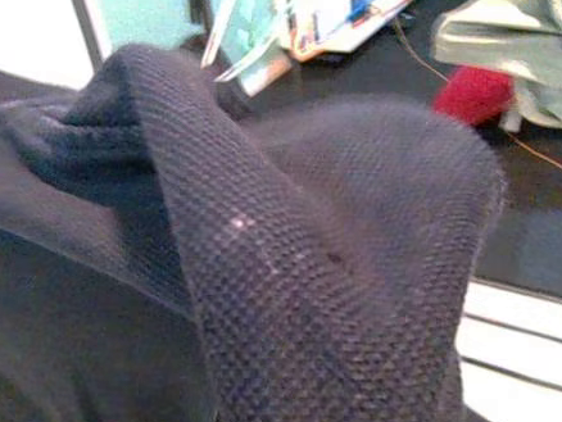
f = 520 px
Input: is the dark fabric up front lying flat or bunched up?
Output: bunched up and draped
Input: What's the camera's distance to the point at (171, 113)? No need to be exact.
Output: The distance between the lens and the point at (171, 113) is 3 inches.
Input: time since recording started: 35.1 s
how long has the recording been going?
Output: it's been going for 35.1 s.
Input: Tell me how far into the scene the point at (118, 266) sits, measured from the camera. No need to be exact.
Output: The picture puts the point at (118, 266) at a depth of 3 inches.
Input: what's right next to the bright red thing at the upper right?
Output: a pale greenish-grey crumpled item is right next to it.
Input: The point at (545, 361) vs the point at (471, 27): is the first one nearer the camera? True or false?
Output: false
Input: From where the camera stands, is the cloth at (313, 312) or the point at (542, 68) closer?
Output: Of the cloth at (313, 312) and the point at (542, 68), the shallower in depth is the cloth at (313, 312).
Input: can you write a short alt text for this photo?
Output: a close-up of dark textured fabric draped in front of a cluttered black surface.
